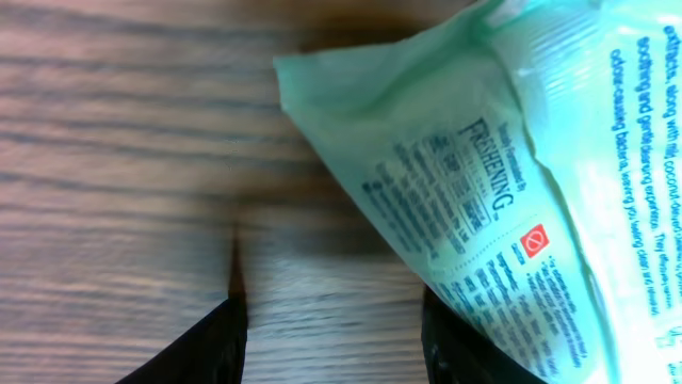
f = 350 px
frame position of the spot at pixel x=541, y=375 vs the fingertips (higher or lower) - Lower
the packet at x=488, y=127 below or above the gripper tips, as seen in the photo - Above
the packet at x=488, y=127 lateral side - Right
